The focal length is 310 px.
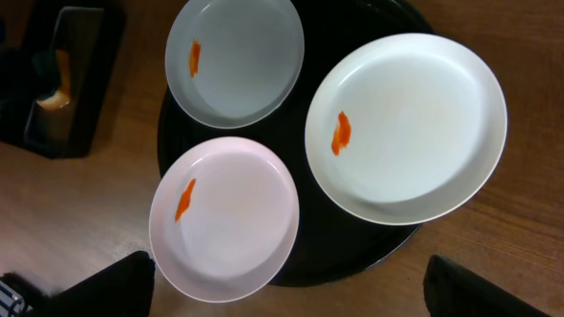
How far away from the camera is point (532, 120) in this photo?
28.7 cm

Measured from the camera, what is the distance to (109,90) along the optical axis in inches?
20.17

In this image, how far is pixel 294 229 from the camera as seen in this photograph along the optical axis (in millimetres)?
347

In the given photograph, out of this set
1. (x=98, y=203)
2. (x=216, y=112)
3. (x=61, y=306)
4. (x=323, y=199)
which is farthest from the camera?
(x=98, y=203)

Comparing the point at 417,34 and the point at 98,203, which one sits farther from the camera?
the point at 98,203

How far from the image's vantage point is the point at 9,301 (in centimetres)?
50.2

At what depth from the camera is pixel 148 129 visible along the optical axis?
1.536ft

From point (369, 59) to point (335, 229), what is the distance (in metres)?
0.186

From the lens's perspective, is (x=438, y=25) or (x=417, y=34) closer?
(x=417, y=34)

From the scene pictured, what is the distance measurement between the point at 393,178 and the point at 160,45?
0.396 m

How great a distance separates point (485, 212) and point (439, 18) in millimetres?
209

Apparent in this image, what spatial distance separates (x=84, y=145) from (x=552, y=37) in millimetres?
623

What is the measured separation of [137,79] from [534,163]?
523 millimetres

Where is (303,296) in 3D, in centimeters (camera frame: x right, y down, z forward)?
(2.4, 15.4, 34.8)

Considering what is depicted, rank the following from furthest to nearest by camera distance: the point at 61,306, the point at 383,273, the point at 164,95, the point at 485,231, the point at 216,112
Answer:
the point at 164,95 → the point at 216,112 → the point at 383,273 → the point at 485,231 → the point at 61,306

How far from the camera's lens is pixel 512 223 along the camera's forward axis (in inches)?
11.16

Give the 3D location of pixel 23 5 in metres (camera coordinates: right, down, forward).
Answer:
(-0.533, -0.316, 0.642)

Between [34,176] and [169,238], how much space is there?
347 mm

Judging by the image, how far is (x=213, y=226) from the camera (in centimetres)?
39.1

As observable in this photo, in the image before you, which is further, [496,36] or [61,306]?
[496,36]

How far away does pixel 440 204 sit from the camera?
0.282 meters

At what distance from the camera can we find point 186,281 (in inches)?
14.44

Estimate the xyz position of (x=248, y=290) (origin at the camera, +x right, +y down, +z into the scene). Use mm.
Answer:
(-36, 143, 340)
